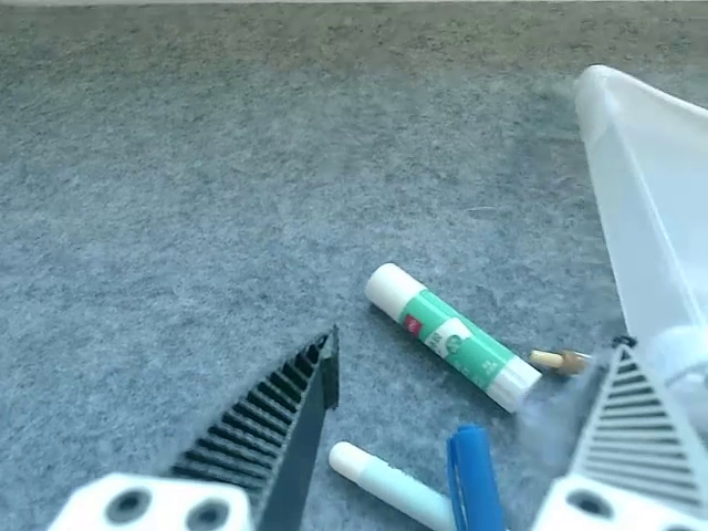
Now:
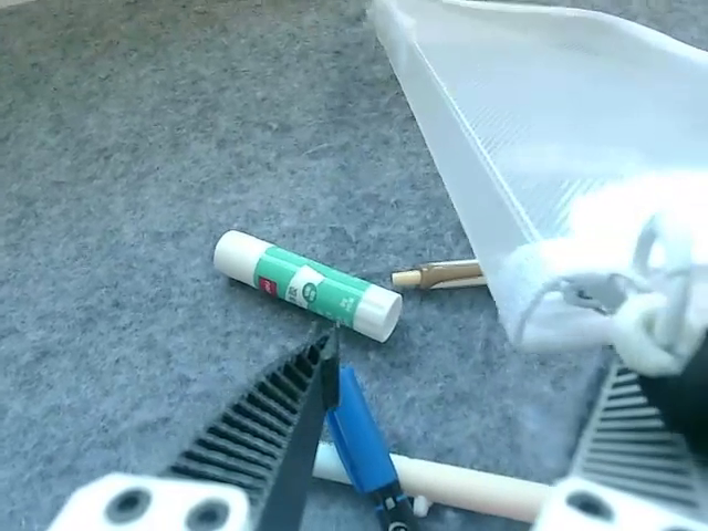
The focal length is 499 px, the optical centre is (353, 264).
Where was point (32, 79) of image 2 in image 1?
[232, 72]
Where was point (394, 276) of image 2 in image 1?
[534, 352]
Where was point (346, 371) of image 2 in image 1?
[478, 433]
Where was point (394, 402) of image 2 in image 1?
[507, 474]
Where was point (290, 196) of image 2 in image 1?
[444, 245]
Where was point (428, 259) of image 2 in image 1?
[569, 346]
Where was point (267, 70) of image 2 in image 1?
[446, 121]
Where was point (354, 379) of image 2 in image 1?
[487, 445]
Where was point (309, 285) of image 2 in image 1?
[455, 337]
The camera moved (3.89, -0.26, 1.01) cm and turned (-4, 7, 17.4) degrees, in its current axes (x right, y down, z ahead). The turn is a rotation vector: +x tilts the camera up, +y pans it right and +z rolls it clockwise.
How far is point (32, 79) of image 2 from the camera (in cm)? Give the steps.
Match in image 1: (232, 72)
Lens distortion: small
Without the rotation = (232, 72) rotated by (4, -7, -17.4) degrees = (99, 80)
Shift in x = 99 - 32 = 67 px
Pixels from centre = 99 - 353 = -254 px
Depth = (focal length * move right - pixels from centre * move ahead) / shift = (499 * 3.89 - (-254) * 1.01) / 67 = (1941.11 - (-256.54)) / 67 = 2197.65 / 67 = 32.8 cm
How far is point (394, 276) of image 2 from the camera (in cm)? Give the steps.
Match in image 1: (534, 352)
Lens distortion: small
Without the rotation = (534, 352) rotated by (4, -7, -17.4) degrees = (479, 268)
Shift in x = 479 - 394 = 85 px
Pixels from centre = 479 - 353 = 126 px
Depth = (focal length * move right - pixels from centre * move ahead) / shift = (499 * 3.89 - 126 * 1.01) / 85 = (1941.11 - 127.26) / 85 = 1813.85 / 85 = 21.3 cm
